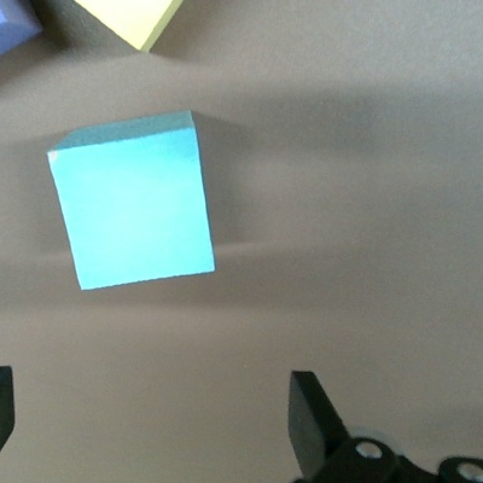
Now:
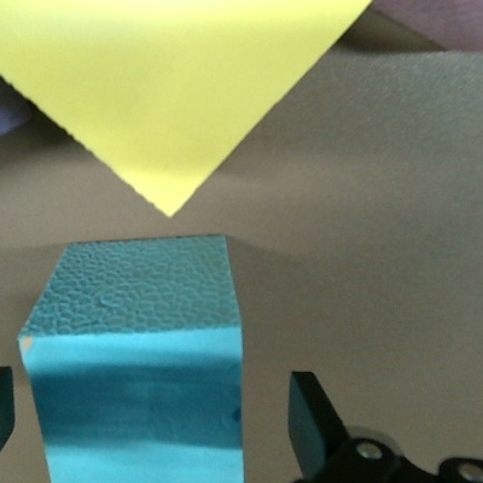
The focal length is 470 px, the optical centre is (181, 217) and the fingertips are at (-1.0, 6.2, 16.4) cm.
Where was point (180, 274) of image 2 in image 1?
[156, 123]
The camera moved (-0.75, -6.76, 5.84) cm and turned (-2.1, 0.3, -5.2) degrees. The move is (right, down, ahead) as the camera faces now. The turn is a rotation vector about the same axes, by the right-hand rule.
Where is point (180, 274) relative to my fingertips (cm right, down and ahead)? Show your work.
In image 1: (156, 123)
Lens distortion: small
With the camera's turn undone = (156, 123) rotated by (2.1, -0.3, 5.2) degrees = (163, 103)
Shift in y = 103 - 274 = -171 px
Pixels from centre = 103 - 217 = -114 px
Depth = (focal length · move down - pixels from centre · move ahead) / shift = (470 · (-6.76) - (-114) · 5.84) / (-171) = (-3177.2 - (-665.76)) / (-171) = -2511.44 / (-171) = 14.7 cm
Right of the camera = (x - centre x) · depth / focal length = (180 - 181) · 14.7 / 470 = 0.0 cm
Down from the camera = (y - centre y) · depth / focal length = (274 - 217) · 14.7 / 470 = 1.8 cm
From the fingertips = (right, down, depth) - fingertips = (0.0, 1.8, 14.7) - (-1.0, 6.2, 16.4) = (1.0, -4.4, -1.7) cm
Between the fingers? no
